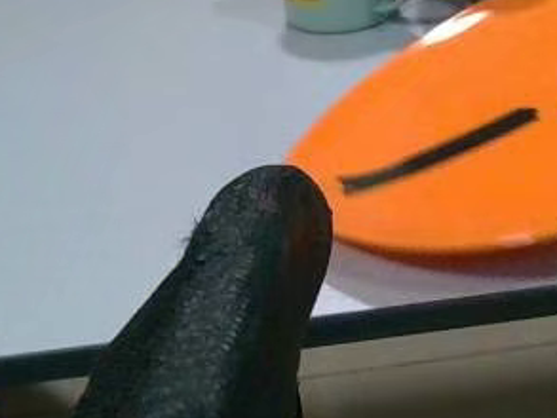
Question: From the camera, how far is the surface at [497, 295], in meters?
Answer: Its depth is about 0.283 m.

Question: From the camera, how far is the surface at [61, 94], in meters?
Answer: Its depth is about 0.488 m.

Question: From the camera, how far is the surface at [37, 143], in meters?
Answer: Its depth is about 0.443 m.

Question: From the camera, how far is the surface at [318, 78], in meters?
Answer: Its depth is about 0.454 m.

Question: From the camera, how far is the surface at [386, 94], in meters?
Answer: Its depth is about 0.390 m.

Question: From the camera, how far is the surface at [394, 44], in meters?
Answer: Its depth is about 0.476 m.

